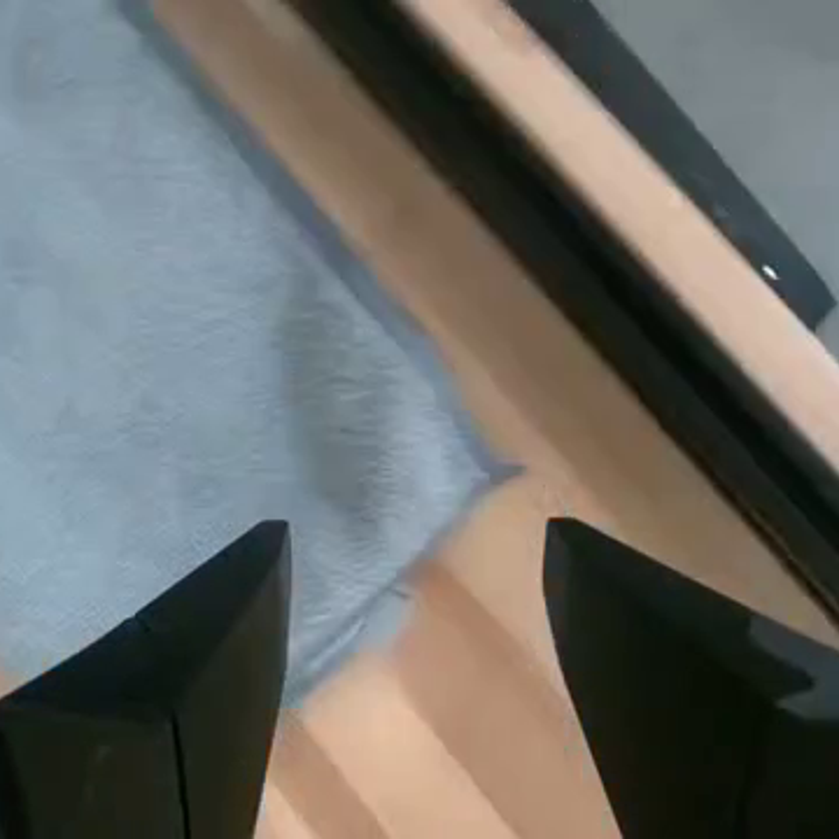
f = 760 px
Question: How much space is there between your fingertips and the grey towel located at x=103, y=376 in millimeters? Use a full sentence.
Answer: Distance from the claw tips to the grey towel located at x=103, y=376 is estimated at 144 mm.

